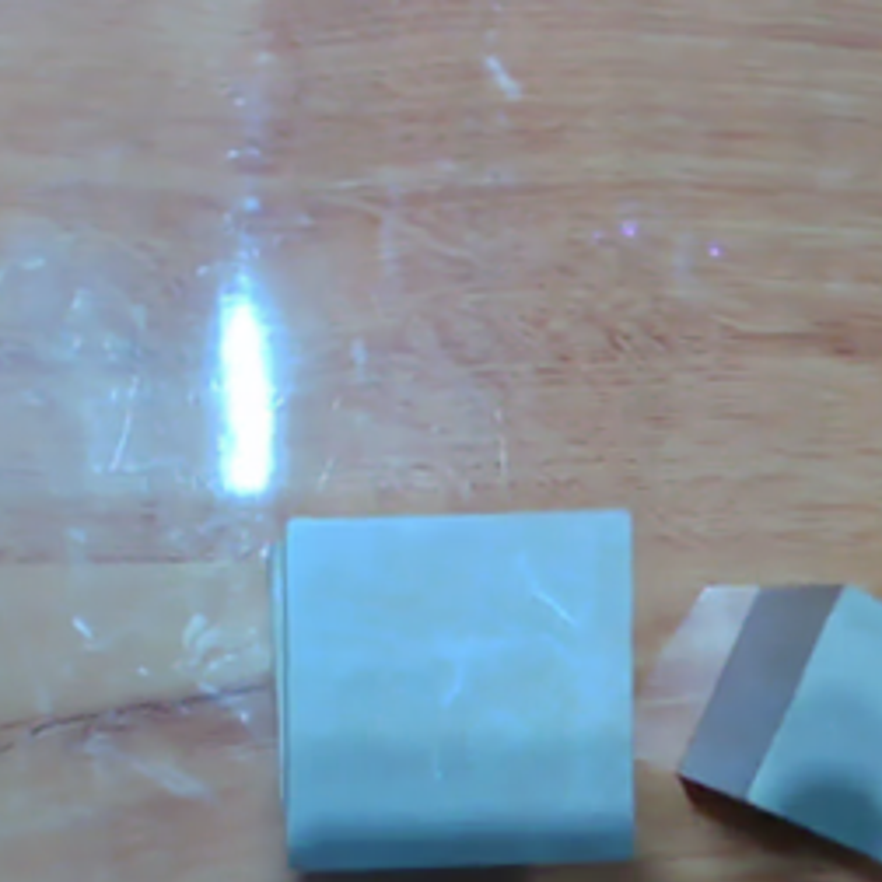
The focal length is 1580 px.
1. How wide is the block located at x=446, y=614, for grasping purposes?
Approx. 58mm
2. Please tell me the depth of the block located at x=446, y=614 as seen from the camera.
Approx. 260mm
